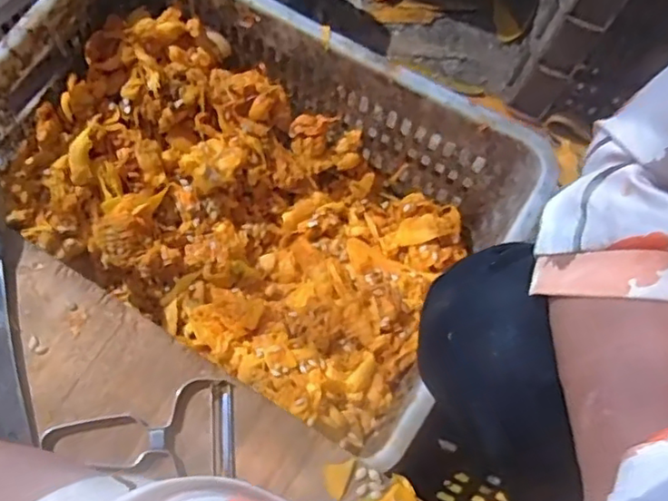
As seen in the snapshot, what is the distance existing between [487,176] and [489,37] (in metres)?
0.447

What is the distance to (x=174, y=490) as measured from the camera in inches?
9.03

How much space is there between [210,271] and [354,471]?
0.286 m

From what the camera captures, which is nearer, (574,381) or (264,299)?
(574,381)

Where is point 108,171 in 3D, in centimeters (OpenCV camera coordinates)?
(-24.4, -8.5, 63.9)

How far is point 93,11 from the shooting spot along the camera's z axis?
68.2cm

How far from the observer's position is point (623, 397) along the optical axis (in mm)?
270

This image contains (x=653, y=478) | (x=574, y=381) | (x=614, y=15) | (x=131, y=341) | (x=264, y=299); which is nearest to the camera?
(x=653, y=478)

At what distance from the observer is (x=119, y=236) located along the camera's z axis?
0.614 m

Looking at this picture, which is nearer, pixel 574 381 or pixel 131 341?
pixel 574 381

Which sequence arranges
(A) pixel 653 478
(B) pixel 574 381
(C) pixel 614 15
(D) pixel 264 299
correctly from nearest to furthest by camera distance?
(A) pixel 653 478 → (B) pixel 574 381 → (D) pixel 264 299 → (C) pixel 614 15

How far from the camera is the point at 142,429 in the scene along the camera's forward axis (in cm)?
43.8

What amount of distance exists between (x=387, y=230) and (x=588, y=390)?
0.463 meters

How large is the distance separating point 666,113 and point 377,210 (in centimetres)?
45.4

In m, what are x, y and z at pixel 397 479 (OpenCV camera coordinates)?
(0.047, 0.174, 0.451)

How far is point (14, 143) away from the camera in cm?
63.6

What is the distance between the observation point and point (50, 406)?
1.435 feet

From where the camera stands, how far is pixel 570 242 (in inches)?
12.91

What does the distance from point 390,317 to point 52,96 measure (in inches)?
17.57

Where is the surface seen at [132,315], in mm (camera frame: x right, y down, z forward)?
(-166, 53, 477)

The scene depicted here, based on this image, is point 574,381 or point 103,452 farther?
point 103,452

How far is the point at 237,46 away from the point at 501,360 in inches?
19.61

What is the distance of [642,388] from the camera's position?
0.268 meters
